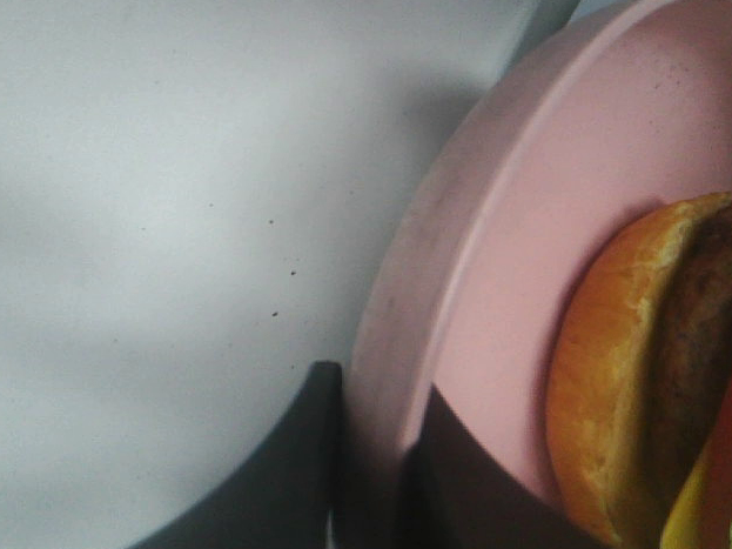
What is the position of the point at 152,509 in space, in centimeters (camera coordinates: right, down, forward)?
(-7.1, 7.8, 20.0)

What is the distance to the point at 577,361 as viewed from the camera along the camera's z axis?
0.163 m

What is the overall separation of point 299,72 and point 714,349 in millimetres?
140

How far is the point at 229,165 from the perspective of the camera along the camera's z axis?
0.583 feet

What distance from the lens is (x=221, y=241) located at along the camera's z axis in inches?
7.23

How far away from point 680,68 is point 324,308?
0.133m

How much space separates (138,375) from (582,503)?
13.2 centimetres

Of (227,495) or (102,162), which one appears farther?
(102,162)

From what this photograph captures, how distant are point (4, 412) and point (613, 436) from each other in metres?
0.160

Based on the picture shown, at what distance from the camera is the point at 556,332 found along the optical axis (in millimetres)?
169

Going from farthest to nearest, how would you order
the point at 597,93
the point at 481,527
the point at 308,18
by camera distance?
the point at 308,18, the point at 597,93, the point at 481,527

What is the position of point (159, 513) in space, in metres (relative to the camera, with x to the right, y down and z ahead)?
(-0.069, 0.080, 0.202)

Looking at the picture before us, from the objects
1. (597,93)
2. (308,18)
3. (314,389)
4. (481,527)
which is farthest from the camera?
(308,18)

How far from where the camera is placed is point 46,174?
149 millimetres

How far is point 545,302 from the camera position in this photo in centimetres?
16.3

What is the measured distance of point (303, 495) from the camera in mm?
71

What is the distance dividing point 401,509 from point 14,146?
125 mm

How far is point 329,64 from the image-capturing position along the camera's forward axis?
7.42 inches

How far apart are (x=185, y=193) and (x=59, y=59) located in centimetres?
4.6

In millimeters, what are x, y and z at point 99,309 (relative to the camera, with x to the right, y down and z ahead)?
(-75, 10, 166)

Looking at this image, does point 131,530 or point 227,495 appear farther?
point 131,530

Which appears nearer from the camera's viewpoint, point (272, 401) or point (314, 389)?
point (314, 389)

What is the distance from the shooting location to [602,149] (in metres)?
0.154
